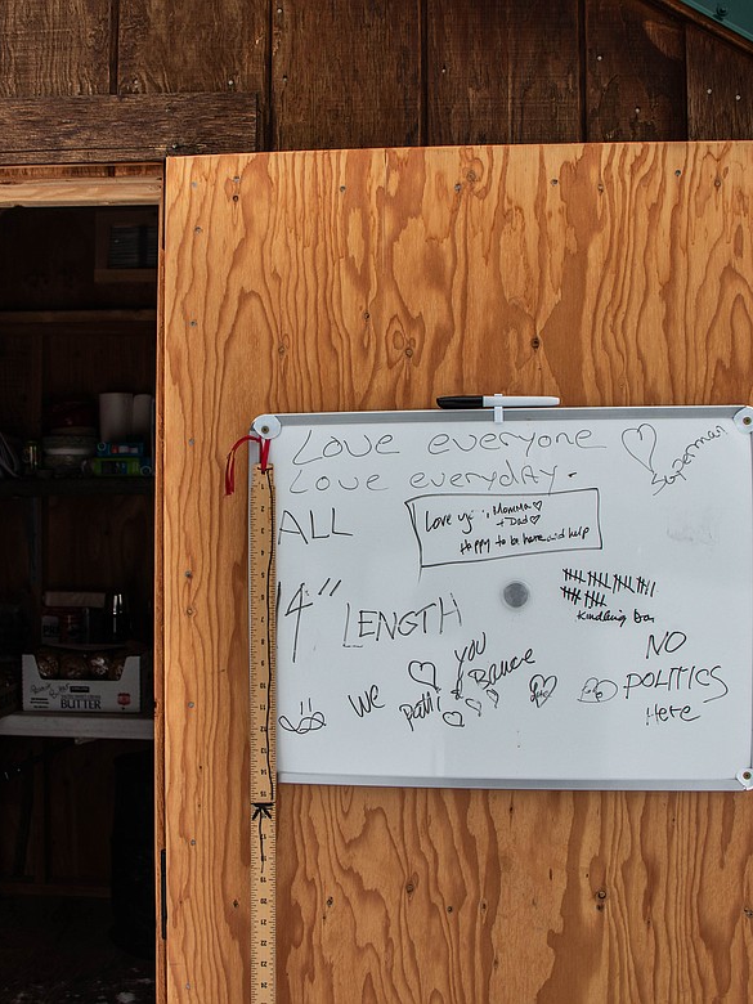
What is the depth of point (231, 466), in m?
1.91
